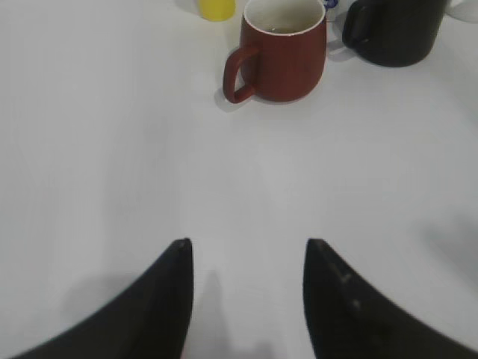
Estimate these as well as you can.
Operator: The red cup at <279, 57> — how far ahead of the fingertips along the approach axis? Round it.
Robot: 26 centimeters
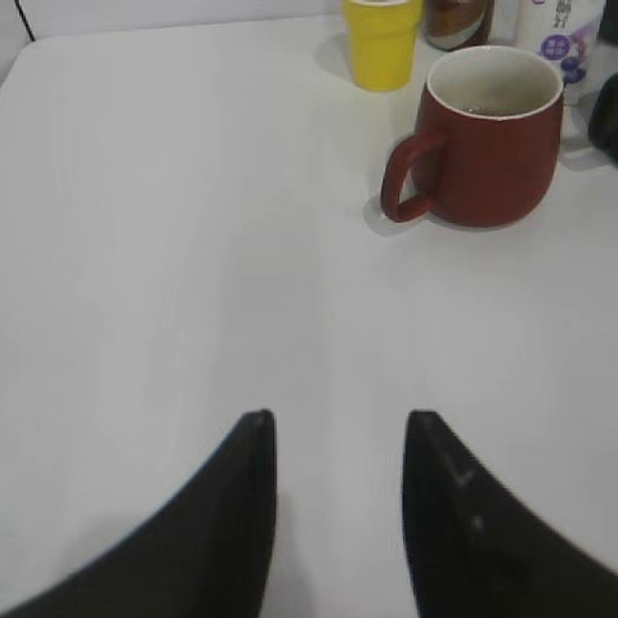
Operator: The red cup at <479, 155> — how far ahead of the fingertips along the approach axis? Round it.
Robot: 27 centimeters
